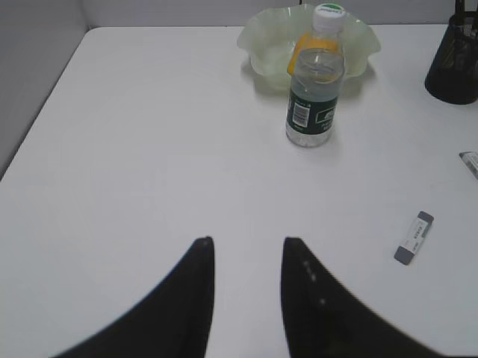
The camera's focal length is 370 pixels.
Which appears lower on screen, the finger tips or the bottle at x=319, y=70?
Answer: the finger tips
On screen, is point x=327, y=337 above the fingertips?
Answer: no
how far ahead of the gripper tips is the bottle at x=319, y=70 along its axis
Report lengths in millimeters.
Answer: 310 millimeters
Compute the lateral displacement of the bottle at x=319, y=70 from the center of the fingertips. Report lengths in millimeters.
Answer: right by 82 millimeters
